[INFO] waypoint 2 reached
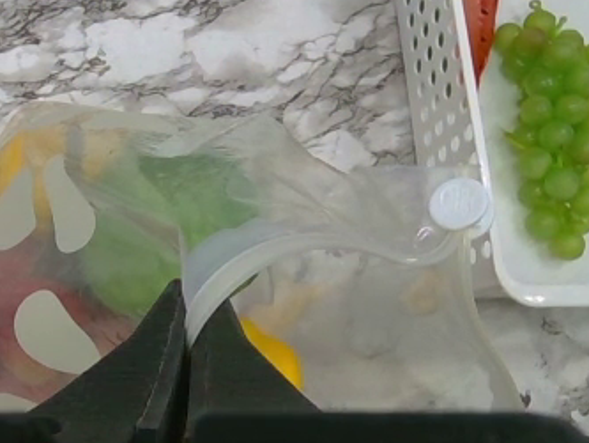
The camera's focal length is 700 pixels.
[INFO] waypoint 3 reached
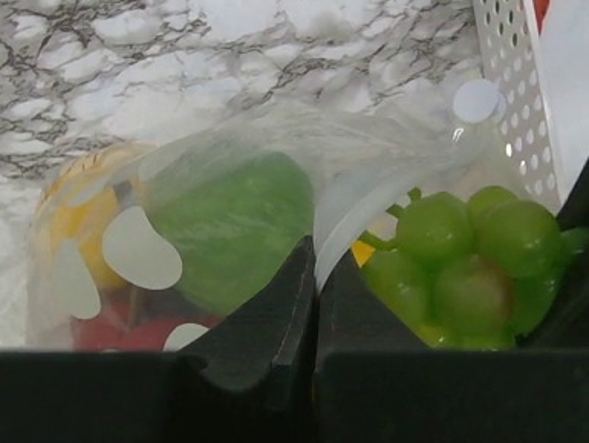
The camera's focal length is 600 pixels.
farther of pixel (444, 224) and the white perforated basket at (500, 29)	white perforated basket at (500, 29)
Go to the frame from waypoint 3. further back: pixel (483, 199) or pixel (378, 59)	pixel (378, 59)
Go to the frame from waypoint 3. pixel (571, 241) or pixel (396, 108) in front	pixel (571, 241)
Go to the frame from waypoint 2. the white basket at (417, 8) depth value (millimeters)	405
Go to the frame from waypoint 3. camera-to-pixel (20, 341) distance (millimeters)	340
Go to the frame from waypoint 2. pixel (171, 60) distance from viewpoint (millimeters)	397
